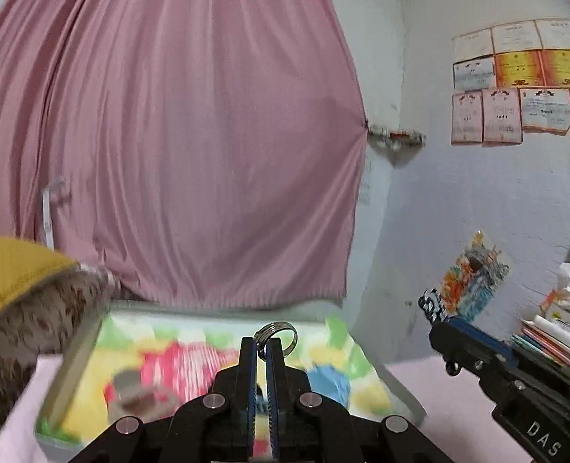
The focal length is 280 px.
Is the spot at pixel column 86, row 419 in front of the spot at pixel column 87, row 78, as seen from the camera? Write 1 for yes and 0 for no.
1
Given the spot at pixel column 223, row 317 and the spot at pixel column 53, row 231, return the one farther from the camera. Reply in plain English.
Measured from the camera, the farther of the spot at pixel column 223, row 317 and the spot at pixel column 53, row 231 is the spot at pixel column 53, row 231.
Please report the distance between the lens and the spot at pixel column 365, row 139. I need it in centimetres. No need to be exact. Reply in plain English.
From the lens, the spot at pixel column 365, row 139 is about 142 centimeters away.
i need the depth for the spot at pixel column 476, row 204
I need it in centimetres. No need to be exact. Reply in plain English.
Judging by eye, the spot at pixel column 476, row 204 is 98 centimeters from the camera.
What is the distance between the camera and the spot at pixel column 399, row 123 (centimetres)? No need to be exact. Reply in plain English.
The spot at pixel column 399, row 123 has a depth from the camera of 149 centimeters.
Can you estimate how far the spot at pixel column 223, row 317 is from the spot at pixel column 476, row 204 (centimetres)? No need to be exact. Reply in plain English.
From the spot at pixel column 476, row 204 to the spot at pixel column 223, row 317 it is 112 centimeters.
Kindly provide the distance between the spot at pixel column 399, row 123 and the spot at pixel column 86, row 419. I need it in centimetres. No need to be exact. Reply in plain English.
The actual distance between the spot at pixel column 399, row 123 and the spot at pixel column 86, row 419 is close to 180 centimeters.
